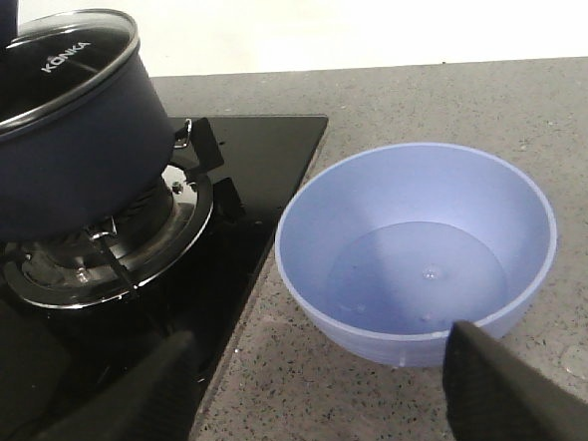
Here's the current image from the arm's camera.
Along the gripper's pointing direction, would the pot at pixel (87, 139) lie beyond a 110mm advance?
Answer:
yes
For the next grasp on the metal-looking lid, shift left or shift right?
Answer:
left
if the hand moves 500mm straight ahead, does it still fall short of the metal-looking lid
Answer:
no
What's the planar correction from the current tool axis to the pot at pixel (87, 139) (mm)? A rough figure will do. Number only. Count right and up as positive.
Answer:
(-138, 18)
